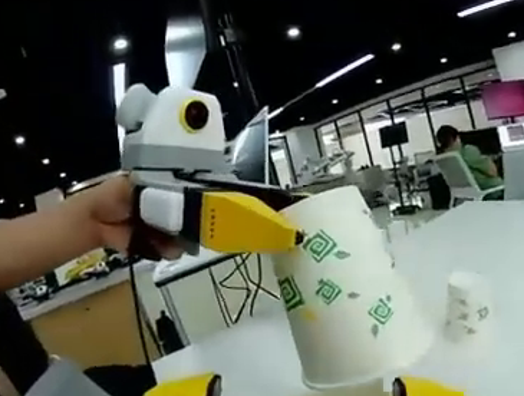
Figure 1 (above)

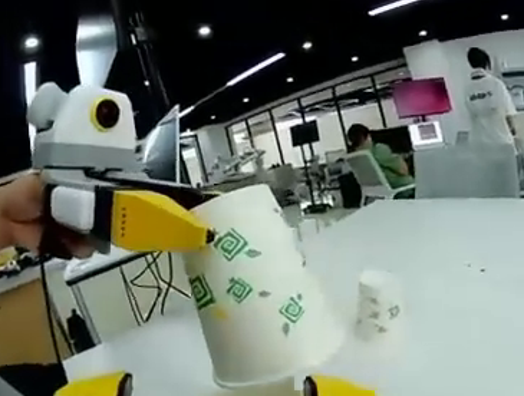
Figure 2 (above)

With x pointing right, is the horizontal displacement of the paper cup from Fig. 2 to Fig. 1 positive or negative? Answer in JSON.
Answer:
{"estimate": "positive"}
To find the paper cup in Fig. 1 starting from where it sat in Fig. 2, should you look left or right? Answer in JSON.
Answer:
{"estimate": "right"}
